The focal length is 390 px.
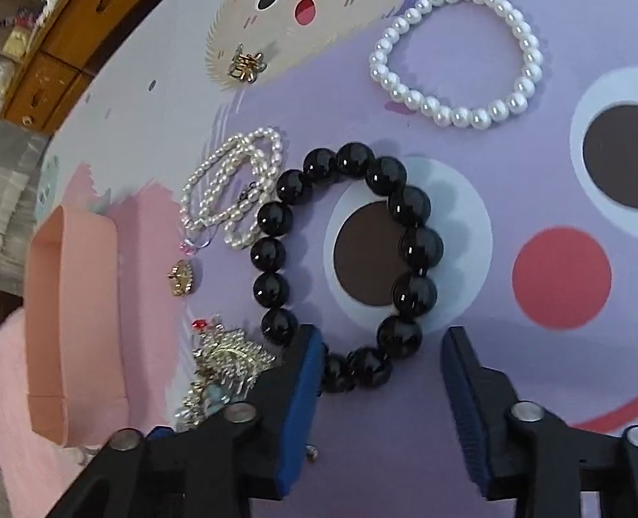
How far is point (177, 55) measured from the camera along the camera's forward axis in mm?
276

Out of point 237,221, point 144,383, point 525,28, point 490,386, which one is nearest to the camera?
point 490,386

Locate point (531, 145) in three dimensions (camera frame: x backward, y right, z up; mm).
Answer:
(-118, 73, 40)

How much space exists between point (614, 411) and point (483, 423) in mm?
63

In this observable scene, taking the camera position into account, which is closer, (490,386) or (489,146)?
(490,386)

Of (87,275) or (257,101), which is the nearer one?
(257,101)

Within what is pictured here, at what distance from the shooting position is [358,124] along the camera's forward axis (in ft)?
0.528

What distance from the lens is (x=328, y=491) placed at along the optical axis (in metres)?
0.144

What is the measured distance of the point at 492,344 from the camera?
0.387 feet

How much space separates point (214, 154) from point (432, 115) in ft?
0.409

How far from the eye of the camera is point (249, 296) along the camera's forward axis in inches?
7.14

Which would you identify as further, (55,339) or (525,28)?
(55,339)

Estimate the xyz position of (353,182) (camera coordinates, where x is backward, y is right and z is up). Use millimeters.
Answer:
(-158, 14, 31)

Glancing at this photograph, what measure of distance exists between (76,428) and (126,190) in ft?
0.579

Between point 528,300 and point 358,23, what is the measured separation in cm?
15.4

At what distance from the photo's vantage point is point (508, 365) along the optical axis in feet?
0.373

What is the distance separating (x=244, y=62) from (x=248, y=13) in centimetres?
6.1

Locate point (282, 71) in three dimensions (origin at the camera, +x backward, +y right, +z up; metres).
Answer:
(-0.196, -0.023, 0.101)

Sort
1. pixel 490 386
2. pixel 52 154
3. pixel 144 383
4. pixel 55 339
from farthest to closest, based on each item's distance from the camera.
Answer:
pixel 52 154, pixel 55 339, pixel 144 383, pixel 490 386

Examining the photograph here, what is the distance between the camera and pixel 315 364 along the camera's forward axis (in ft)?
0.350

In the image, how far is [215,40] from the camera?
246 mm

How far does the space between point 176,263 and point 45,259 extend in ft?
0.683

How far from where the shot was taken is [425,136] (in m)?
0.142
